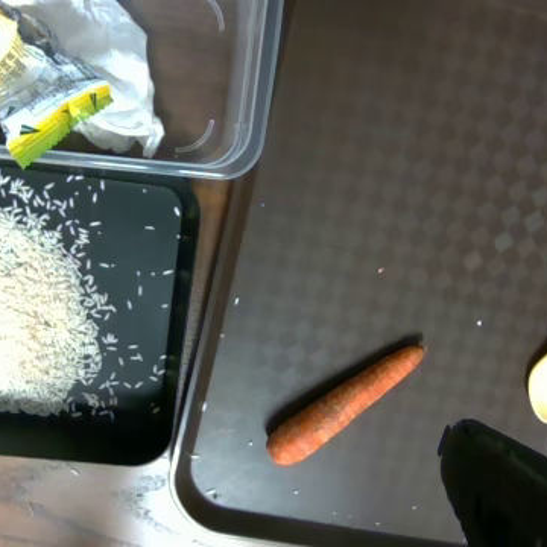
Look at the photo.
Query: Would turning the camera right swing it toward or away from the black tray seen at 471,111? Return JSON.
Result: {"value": "toward"}
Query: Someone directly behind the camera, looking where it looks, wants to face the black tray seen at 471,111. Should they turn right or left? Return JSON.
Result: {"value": "right"}
